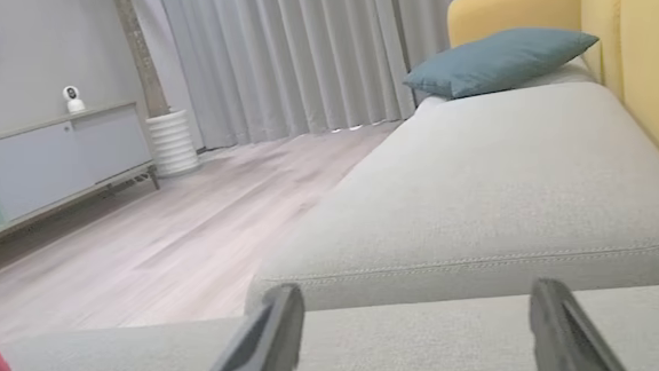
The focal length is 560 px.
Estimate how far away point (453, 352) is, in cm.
35.6
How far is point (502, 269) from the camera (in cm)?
58.9
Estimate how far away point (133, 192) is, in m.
3.21
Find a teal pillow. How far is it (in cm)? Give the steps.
Location: (497, 62)
Endpoints: (417, 90), (583, 33)
Size in pixels = √((583 - 417)² + (90 - 33)²) = 176 px
Real size ≈ 51.8 cm
Depth = focal length · real size / size in pixels = 560 · 51.8 / 176 = 164.8 cm
